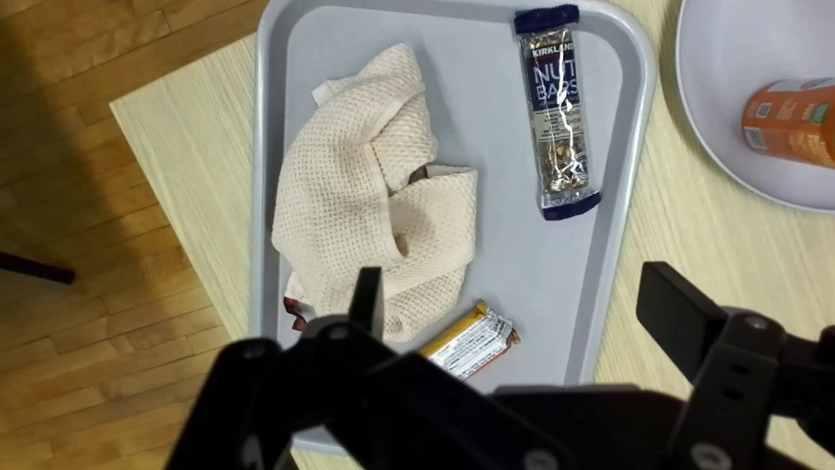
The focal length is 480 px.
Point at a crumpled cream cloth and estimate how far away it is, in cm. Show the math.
Location: (339, 202)
Edges: (287, 150), (476, 222)
Size in the image = √((476 − 287)² + (222 − 150)²) = 202 px
Physical size ≈ 15.6 cm
Depth = focal length × physical size / size in the image = 480 × 15.6 / 202 = 37.1 cm
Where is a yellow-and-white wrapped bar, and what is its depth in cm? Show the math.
Location: (470, 343)
Edges: (454, 323), (487, 364)
Size in the image = √((487 − 454)² + (364 − 323)²) = 53 px
Physical size ≈ 4.4 cm
Depth = focal length × physical size / size in the image = 480 × 4.4 / 53 = 39.8 cm
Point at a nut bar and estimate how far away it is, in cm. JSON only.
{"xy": [556, 111], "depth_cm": 35.8}
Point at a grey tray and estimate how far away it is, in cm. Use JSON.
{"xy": [502, 248], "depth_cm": 40.6}
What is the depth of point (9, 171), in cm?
124.2
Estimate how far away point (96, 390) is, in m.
1.37
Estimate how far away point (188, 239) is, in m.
0.43
